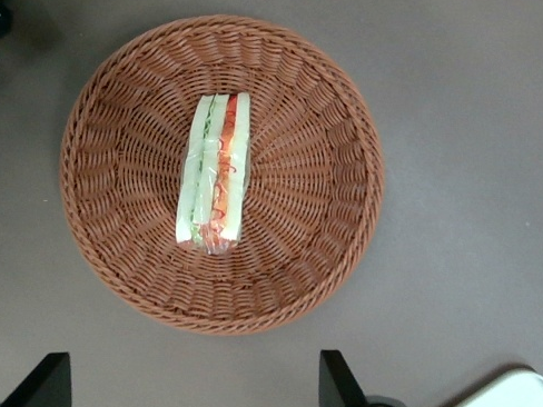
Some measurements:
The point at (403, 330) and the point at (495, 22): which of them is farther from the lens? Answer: the point at (403, 330)
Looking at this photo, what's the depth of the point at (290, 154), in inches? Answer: about 16.5 inches
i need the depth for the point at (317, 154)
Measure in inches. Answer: about 16.7 inches
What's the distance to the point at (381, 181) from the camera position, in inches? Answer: about 15.2 inches
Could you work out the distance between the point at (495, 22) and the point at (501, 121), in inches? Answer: about 3.7 inches
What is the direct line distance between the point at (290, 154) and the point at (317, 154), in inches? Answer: about 1.0 inches
